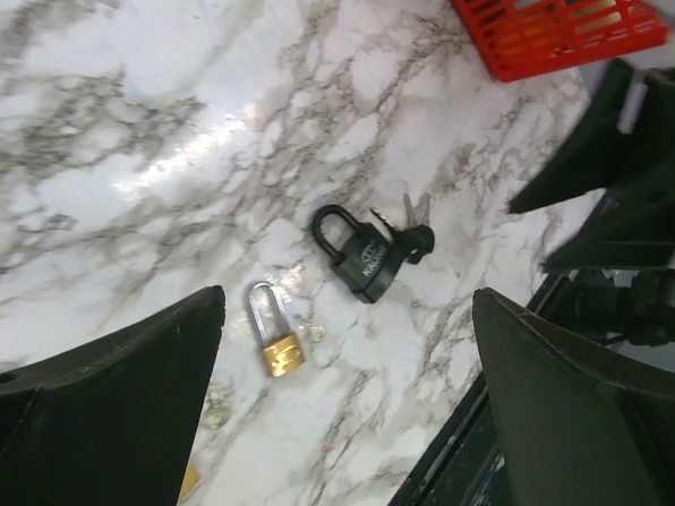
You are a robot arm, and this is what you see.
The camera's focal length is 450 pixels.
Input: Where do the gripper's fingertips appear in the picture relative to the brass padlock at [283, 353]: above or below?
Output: above
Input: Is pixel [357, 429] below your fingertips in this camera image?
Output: yes
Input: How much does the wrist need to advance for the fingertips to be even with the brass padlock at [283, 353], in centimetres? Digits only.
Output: 7.1
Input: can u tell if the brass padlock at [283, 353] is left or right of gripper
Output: left
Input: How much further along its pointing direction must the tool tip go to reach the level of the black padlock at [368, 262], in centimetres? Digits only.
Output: 14.7
